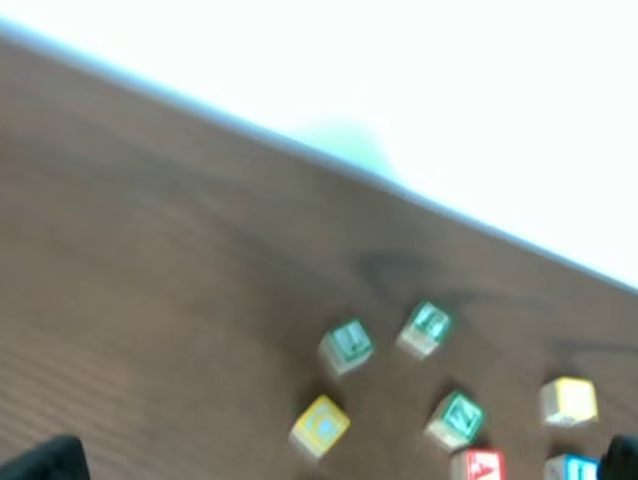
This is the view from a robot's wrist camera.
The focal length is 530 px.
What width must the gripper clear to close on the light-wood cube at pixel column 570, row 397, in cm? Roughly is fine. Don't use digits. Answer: four centimetres
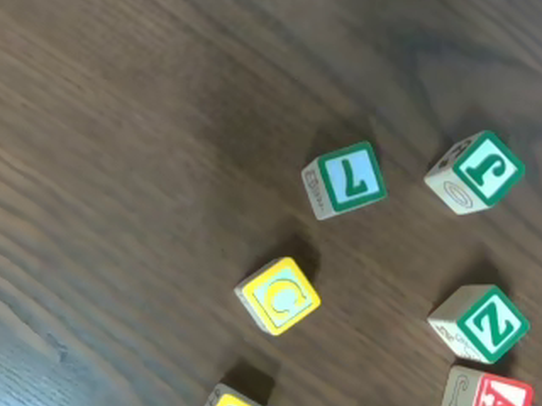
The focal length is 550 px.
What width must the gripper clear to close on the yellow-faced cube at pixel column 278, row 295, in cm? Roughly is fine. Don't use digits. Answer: three centimetres
